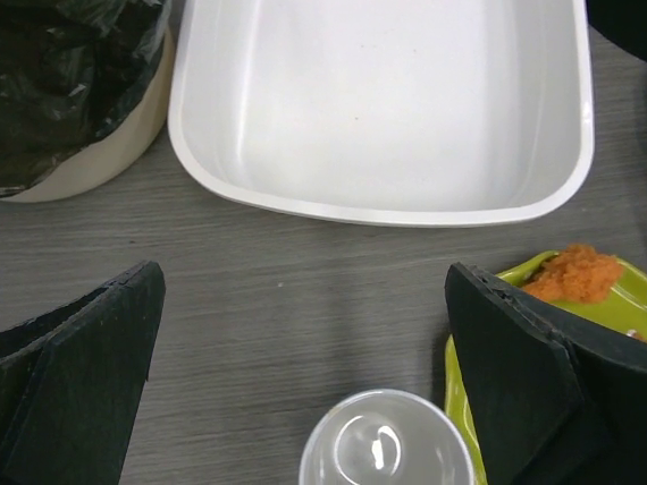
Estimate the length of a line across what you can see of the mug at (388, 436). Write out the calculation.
Actual size ≈ 7.2 cm
Edges: (310, 436), (461, 436)
Apparent size = 461 − 310 = 151 px
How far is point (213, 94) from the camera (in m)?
0.373
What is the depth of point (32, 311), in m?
0.353
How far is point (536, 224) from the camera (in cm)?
37.4
